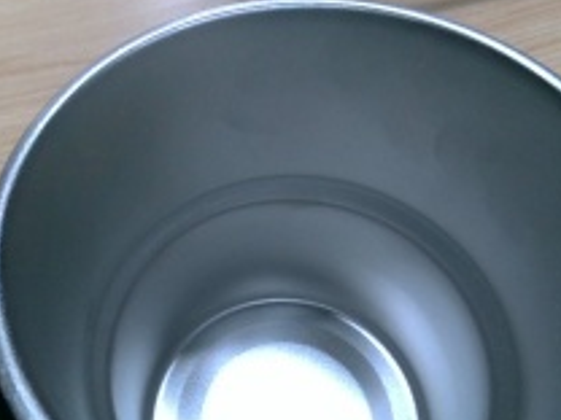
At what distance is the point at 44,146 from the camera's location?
0.078 meters

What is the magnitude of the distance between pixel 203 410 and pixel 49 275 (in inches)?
1.94

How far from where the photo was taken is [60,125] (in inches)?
3.14

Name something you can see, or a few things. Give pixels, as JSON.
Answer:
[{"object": "metal cup", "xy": [333, 281]}]

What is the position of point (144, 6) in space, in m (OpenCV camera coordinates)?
(-0.049, -0.073, 0.210)

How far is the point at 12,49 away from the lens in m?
0.196

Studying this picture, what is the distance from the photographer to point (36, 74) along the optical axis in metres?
0.192

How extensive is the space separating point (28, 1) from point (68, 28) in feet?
0.071

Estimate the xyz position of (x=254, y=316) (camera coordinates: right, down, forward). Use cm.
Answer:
(-0.6, 2.3, 12.6)

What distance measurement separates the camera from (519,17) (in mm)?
217

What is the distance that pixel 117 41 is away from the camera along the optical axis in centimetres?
20.1

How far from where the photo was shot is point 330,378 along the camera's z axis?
0.119 meters

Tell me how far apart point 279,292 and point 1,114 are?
0.380 ft

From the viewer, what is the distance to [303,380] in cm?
11.9
